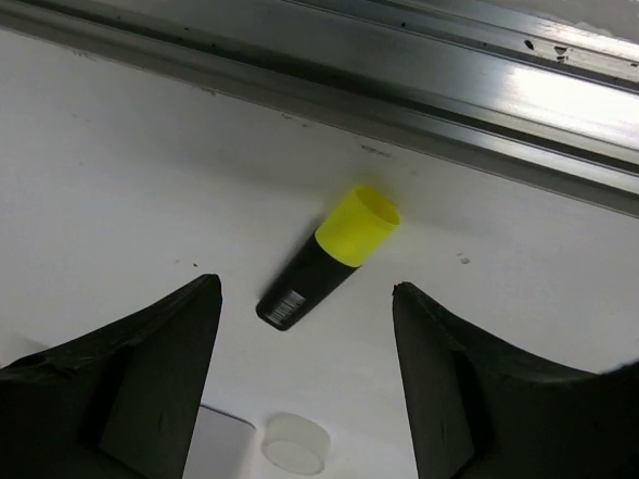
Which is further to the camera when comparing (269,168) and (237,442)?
(237,442)

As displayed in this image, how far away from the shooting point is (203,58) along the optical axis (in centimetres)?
18.4

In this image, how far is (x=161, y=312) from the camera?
107 millimetres

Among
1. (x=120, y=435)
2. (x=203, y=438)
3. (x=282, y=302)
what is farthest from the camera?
(x=203, y=438)

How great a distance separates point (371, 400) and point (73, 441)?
239mm

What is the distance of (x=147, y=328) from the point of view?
95mm

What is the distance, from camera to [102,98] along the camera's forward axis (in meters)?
0.20

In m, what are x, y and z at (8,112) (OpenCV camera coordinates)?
(-0.162, -0.066, 0.221)

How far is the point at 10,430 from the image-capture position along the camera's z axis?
0.180 ft

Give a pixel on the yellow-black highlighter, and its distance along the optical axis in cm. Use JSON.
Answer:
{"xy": [328, 261], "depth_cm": 20.3}

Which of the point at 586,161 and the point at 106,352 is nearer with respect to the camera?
the point at 106,352

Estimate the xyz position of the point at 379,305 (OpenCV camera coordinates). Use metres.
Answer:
(0.032, 0.036, 0.230)

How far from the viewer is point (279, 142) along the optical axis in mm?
190

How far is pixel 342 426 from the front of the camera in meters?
0.30

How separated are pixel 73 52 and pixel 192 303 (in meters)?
0.15

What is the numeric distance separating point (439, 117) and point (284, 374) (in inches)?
7.71

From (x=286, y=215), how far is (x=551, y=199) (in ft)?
0.39

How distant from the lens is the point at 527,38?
0.14 m
